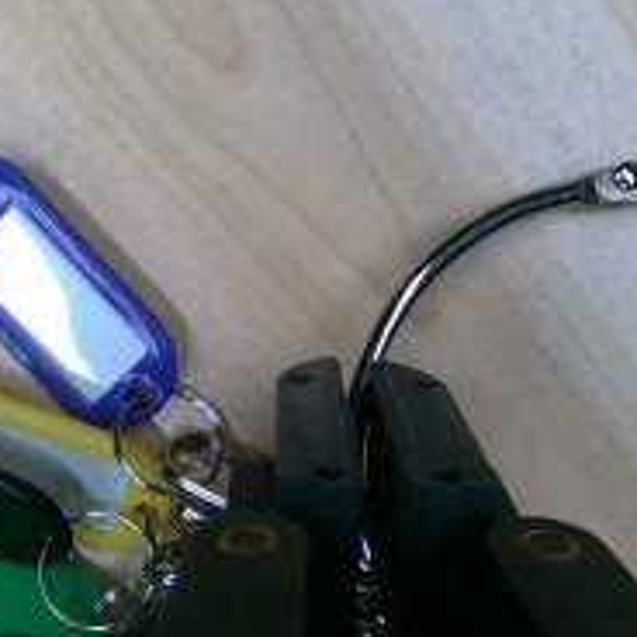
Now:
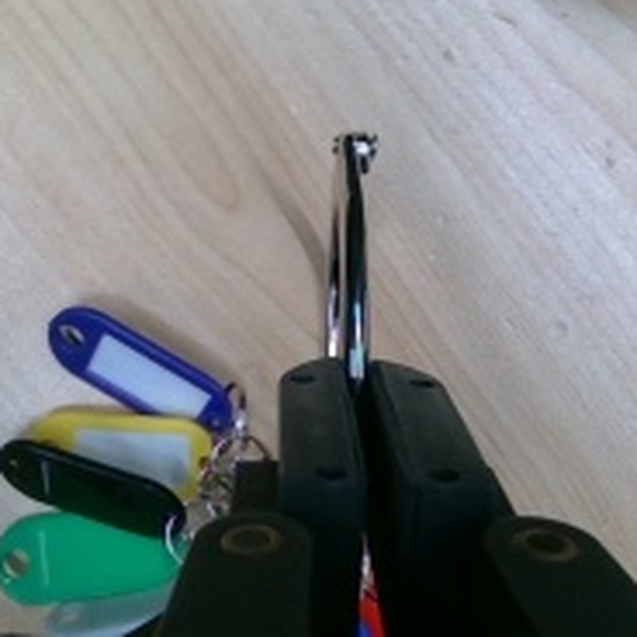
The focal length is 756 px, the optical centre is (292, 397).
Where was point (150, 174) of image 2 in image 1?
[97, 12]
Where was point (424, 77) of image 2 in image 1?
out of view
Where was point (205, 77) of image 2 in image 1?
out of view
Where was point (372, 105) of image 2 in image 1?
out of view
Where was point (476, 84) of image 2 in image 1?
out of view
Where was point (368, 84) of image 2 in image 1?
out of view
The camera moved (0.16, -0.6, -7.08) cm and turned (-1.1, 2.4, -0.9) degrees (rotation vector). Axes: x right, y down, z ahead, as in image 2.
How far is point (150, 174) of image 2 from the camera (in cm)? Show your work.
Match in image 1: (97, 12)
Lens distortion: small
Corrected for the turn = (97, 12) rotated by (1.1, -2.4, 0.9) degrees = (67, -14)
Shift in y = -14 - 174 = -188 px
Pixels from centre = -14 - 397 = -411 px
Depth = (focal length · move down - pixels from centre · move ahead) / shift = (756 · (-0.6) - (-411) · (-7.08)) / (-188) = (-453.6 - 2909.88) / (-188) = -3363.48 / (-188) = 17.9 cm
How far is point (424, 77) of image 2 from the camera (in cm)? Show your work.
Match in image 1: out of view, so can't triangulate
Depth ≈ 17.8 cm
